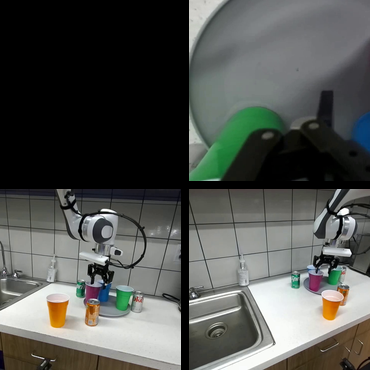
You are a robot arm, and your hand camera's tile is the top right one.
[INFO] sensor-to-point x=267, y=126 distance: 11 inches.
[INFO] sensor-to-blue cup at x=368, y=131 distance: 10 inches.
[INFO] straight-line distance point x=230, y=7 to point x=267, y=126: 4 inches.
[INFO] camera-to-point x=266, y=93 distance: 11 inches.
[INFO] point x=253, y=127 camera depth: 10 inches.
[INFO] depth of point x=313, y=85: 11 inches.
